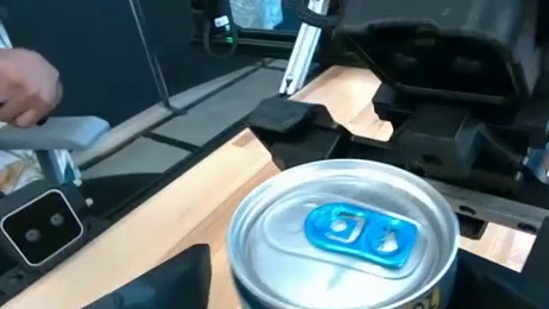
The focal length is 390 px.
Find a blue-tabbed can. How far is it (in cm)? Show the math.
Pixel: (344, 232)
Edge pixels: (237, 287), (452, 287)
Size in the image = 452 - 237 = 215 px
True size: about 5.1 cm
Distance from the camera = focal length * true size / size in the image = 390 * 5.1 / 215 = 9.3 cm
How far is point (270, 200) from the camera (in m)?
0.111
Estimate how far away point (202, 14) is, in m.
0.595
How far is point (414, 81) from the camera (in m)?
0.119
